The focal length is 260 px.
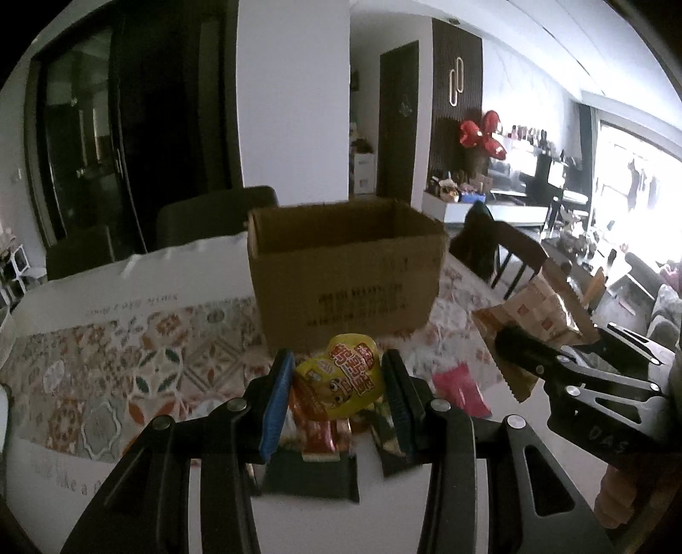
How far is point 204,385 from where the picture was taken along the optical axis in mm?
287

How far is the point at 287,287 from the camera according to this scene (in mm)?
267

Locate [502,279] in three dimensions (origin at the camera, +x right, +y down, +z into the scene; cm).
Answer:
(131.5, -8.2, 179.9)

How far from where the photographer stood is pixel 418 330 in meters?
0.373

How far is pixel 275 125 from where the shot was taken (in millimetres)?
1128

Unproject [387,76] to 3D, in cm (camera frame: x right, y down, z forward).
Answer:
(62.4, -268.0, 244.0)

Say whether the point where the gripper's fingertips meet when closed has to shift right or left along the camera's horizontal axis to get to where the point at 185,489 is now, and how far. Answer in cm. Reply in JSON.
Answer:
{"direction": "left", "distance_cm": 4.4}

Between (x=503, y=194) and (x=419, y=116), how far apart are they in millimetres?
1359

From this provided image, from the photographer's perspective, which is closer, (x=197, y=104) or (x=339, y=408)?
(x=339, y=408)

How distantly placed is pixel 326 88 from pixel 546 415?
1.524 meters

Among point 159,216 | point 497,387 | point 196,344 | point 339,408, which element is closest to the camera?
point 339,408

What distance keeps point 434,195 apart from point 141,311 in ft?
7.964

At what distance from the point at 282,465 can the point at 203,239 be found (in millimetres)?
617

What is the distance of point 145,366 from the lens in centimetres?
29.9

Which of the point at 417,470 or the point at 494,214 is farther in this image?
the point at 494,214

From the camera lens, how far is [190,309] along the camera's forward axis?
40.8 centimetres

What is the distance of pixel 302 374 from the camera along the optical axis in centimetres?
10.6

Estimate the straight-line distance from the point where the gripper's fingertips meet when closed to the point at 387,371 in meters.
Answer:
0.033

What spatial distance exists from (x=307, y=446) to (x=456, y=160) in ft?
9.361

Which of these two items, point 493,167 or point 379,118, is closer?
point 493,167

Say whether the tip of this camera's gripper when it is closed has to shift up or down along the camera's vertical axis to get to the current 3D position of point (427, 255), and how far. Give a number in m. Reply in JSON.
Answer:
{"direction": "up", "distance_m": 0.075}

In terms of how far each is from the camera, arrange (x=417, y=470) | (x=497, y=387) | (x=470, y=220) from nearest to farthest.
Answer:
(x=417, y=470) → (x=497, y=387) → (x=470, y=220)

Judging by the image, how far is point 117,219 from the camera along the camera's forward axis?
115.9 cm

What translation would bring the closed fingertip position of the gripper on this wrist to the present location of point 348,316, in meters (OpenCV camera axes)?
(0.013, -0.002, 0.186)

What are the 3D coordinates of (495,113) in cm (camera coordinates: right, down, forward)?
(166.7, -186.3, 192.1)

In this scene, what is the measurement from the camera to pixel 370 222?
406 millimetres

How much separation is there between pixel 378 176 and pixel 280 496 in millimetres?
3659
